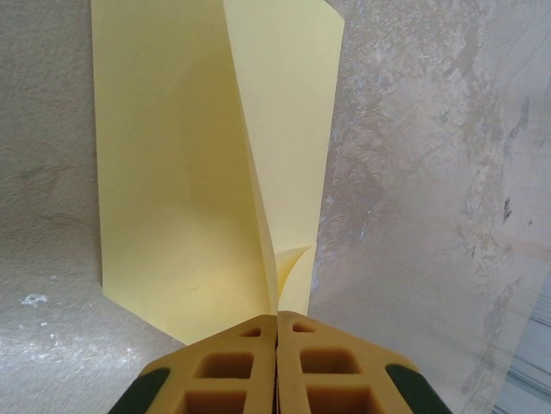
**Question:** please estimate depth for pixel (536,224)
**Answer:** 0.43 metres.

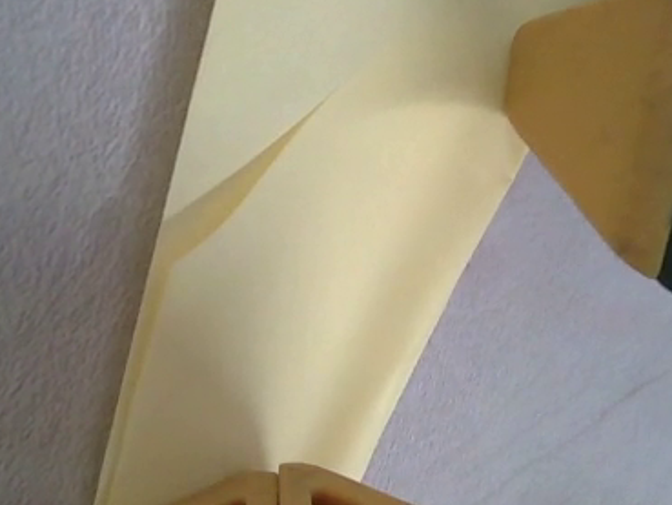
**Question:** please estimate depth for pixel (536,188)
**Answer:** 0.13 metres.

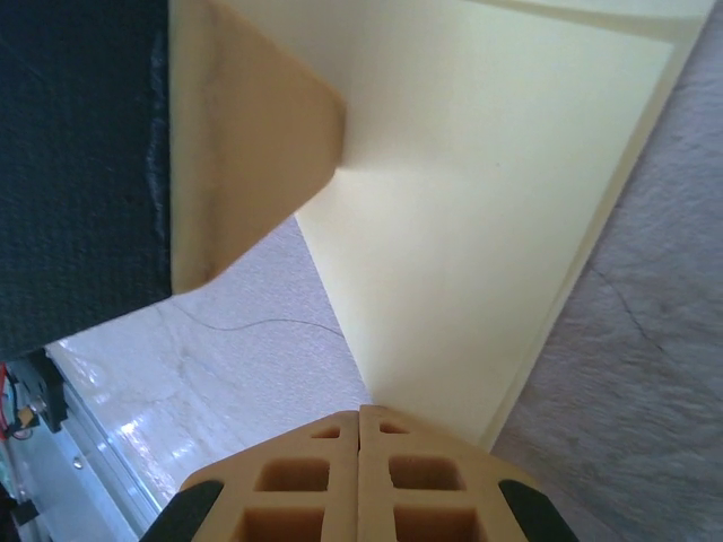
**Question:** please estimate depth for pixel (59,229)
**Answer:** 0.05 metres.

